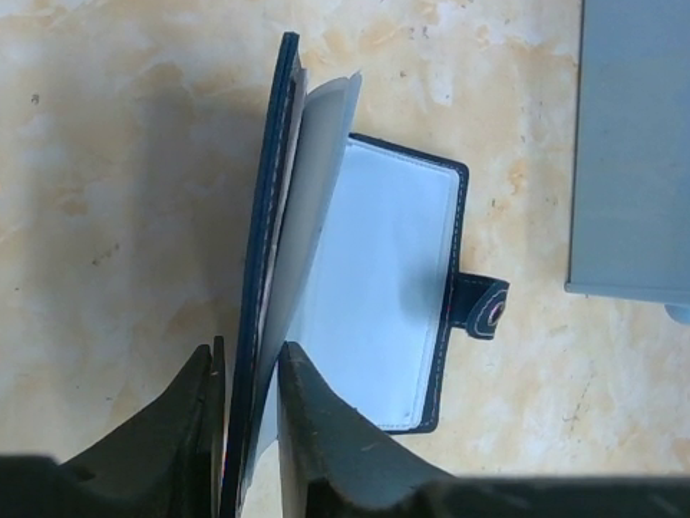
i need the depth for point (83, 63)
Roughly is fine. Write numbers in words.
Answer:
Sixteen centimetres
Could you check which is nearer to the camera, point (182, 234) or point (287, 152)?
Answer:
Point (287, 152)
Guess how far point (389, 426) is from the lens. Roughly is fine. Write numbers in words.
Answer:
Twenty-three centimetres
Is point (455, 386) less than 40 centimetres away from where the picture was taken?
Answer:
Yes
